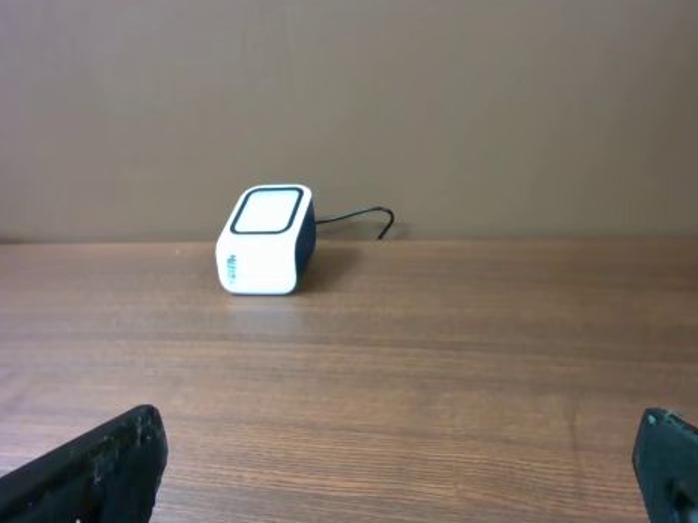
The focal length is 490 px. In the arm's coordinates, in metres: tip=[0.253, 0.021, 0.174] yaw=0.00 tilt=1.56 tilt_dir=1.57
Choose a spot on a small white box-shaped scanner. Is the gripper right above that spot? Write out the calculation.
Small white box-shaped scanner: pixel (264, 239)
Where the gripper would land: below the image
Error right in the image ≈ -0.154 m
Error up in the image ≈ 0.399 m
Image right, in the arm's axes = (cos(yaw), sin(yaw)) = (cos(0.00), sin(0.00)) = (1.000, 0.000)
Image up, in the arm's axes = (-sin(yaw), cos(yaw)) = (0.000, 1.000)
Move = error right * image right + error up * image up = -0.154 * (1.000, 0.000) + 0.399 * (0.000, 1.000) = (-0.154, 0.399) m
New position = tip + move = (0.253, 0.021) + (-0.154, 0.399) = (0.099, 0.420) m
Distance to move = sqrt((-0.154)^2 + 0.399^2) = 0.428 m
Lined up (within 0.02 m)? 0.428 >= 0.02, so no
